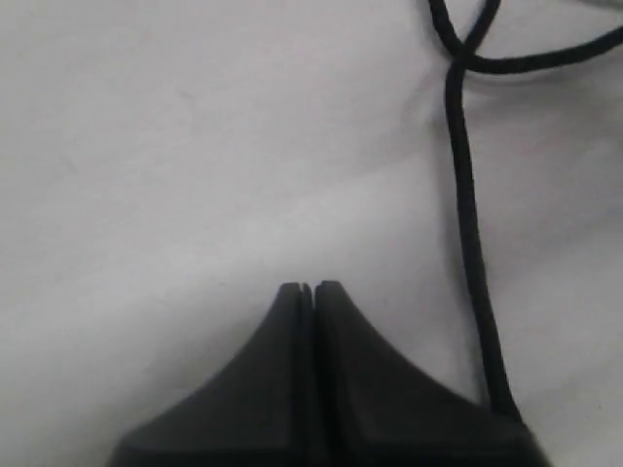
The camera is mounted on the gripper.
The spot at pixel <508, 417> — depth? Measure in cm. Around 17.9 cm.
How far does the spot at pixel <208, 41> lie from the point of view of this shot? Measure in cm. I'd estimate 21.1 cm.
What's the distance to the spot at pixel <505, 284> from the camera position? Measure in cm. The camera is 19.3 cm from the spot at pixel <505, 284>.
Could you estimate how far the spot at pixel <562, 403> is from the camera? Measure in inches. Somewhere near 7.3 in.
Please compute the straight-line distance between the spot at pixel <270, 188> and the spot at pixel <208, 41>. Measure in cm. Roughly 7.3 cm in a straight line.
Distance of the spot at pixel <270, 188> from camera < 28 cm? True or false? true
